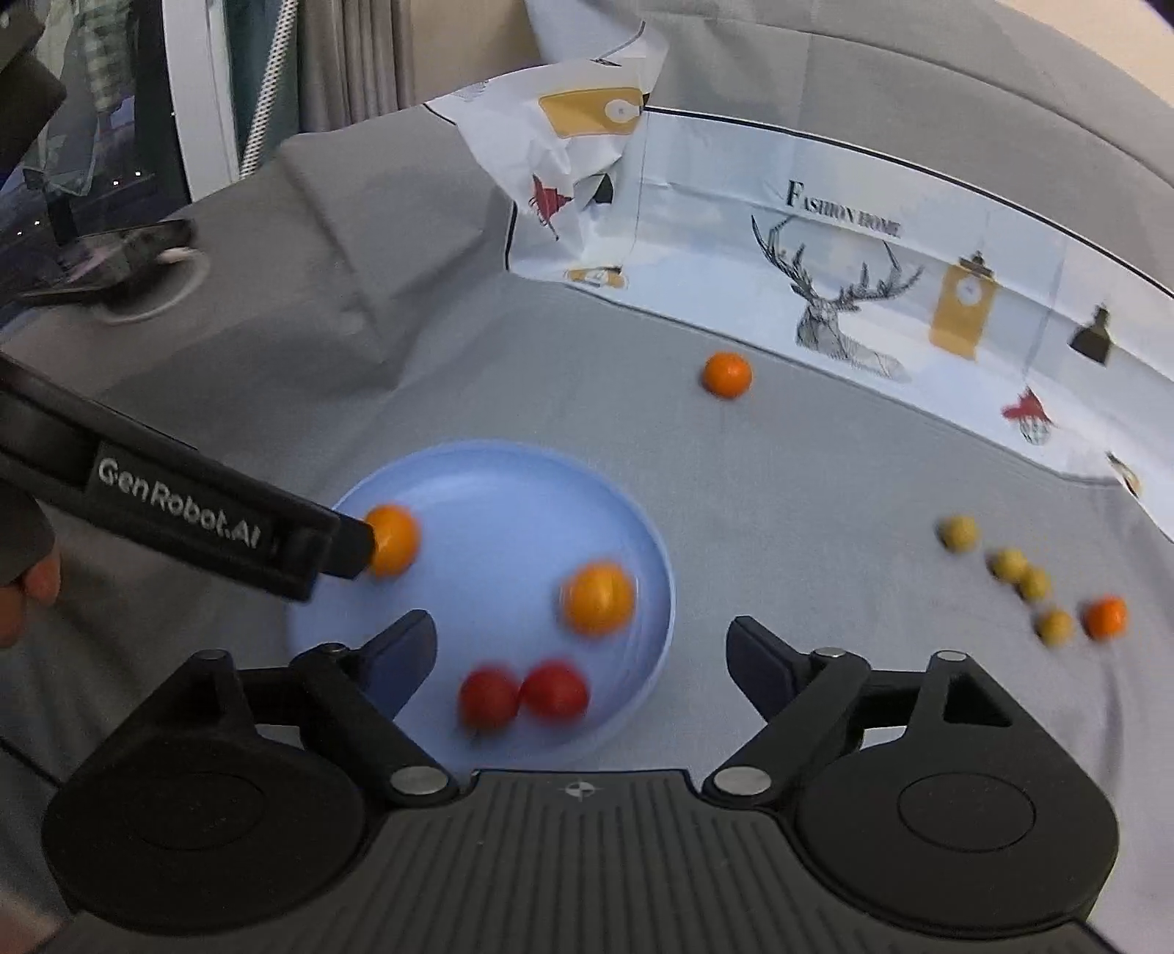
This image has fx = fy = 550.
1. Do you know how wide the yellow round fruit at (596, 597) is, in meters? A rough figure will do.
0.04
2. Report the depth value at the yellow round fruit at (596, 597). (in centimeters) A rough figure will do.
26
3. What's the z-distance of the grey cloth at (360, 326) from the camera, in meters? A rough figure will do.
0.34
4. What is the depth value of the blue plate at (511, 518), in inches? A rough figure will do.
12
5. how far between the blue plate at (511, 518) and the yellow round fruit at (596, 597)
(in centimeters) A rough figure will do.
8
